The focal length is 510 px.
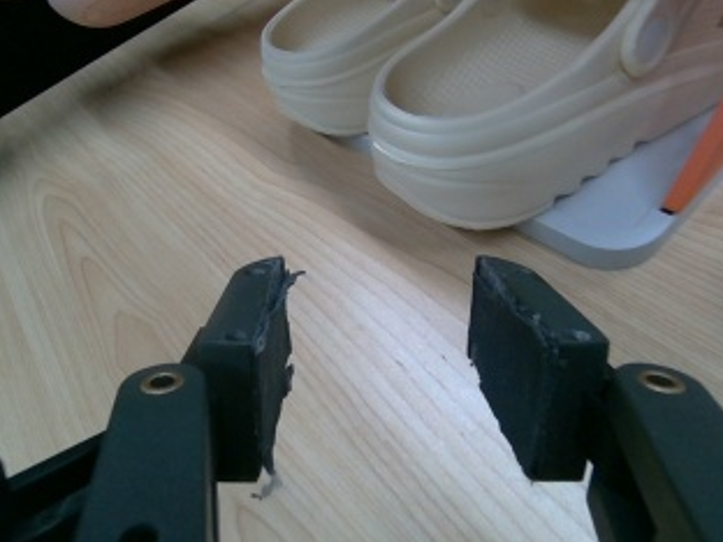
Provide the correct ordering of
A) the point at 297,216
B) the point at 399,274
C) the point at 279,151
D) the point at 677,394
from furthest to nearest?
the point at 279,151 → the point at 297,216 → the point at 399,274 → the point at 677,394

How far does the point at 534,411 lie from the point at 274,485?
0.438ft

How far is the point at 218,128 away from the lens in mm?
343

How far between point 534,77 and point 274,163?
0.152 m

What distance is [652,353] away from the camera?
183mm

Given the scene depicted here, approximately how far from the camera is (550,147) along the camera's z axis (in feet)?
0.626

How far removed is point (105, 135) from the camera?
376mm

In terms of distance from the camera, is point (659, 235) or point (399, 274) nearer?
point (659, 235)

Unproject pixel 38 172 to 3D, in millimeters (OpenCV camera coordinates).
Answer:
(-243, -74, 366)

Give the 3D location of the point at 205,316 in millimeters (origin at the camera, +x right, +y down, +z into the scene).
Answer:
(-76, 22, 242)

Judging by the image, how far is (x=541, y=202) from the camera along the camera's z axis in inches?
8.26

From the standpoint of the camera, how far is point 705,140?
0.618ft

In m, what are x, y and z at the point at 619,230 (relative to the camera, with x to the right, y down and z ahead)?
(0.102, -0.016, 0.203)

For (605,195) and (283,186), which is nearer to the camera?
(605,195)

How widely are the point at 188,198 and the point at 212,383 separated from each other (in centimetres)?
25.3

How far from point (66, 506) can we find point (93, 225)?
0.287 metres

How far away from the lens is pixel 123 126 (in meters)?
0.379

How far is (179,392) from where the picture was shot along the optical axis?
2.62 inches

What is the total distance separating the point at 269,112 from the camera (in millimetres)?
340

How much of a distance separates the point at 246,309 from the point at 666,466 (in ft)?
0.196

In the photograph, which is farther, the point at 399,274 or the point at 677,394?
the point at 399,274

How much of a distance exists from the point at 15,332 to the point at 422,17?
0.273m

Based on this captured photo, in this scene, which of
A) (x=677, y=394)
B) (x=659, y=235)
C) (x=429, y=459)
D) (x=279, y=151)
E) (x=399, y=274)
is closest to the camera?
(x=677, y=394)
